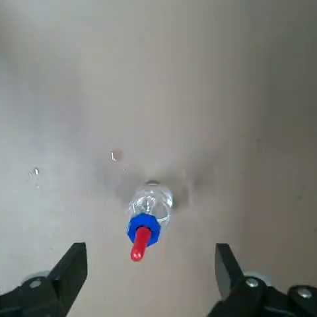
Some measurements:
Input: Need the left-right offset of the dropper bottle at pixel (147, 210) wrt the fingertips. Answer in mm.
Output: Around 13 millimetres to the left.
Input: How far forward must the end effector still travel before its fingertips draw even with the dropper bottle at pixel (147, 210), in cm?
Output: That'd be 13.1 centimetres.
